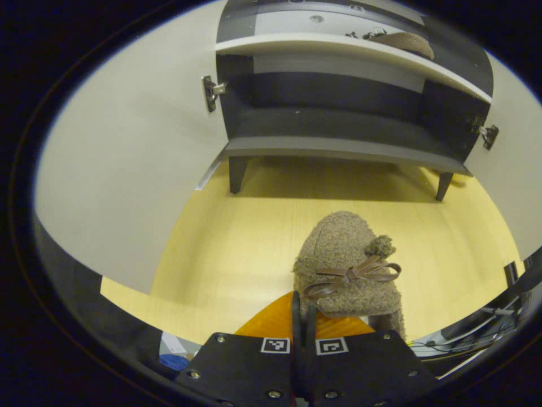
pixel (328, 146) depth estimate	0.188 meters
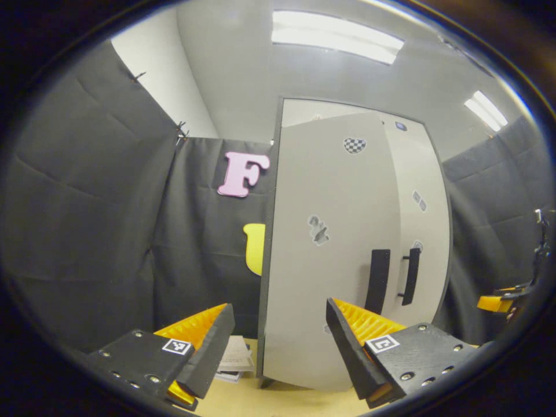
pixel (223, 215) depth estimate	1.047 meters
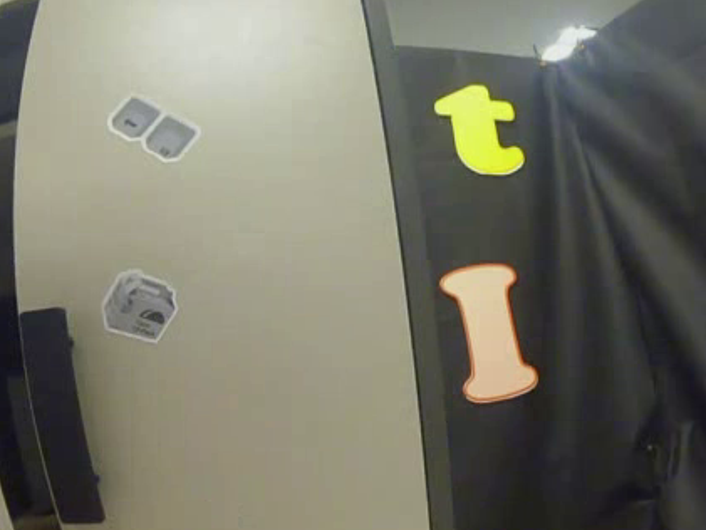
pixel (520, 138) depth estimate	1.248 meters
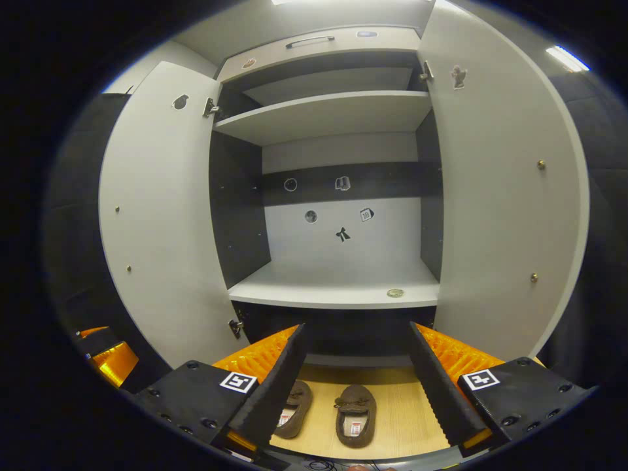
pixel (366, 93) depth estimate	0.319 meters
